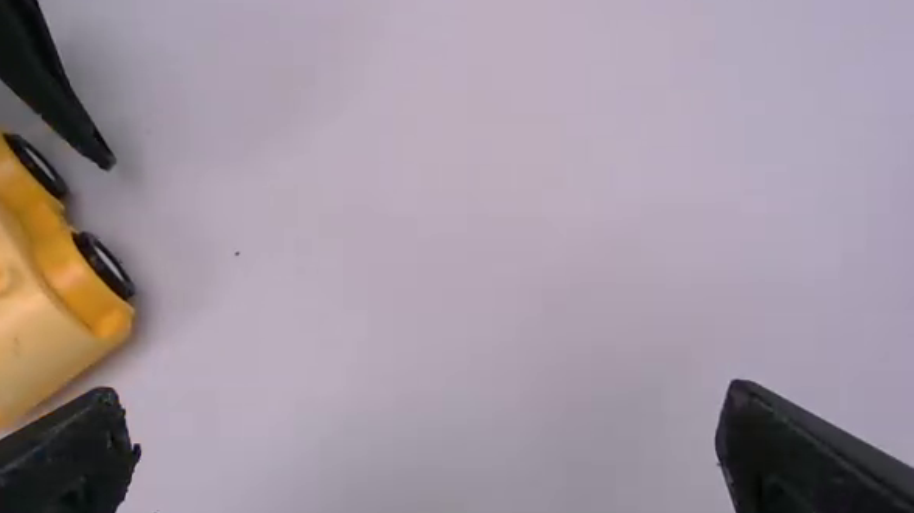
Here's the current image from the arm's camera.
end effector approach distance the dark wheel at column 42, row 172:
12.4 centimeters.
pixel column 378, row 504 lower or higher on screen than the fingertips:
Lower.
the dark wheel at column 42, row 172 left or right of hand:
Left.
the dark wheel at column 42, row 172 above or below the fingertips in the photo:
Above.
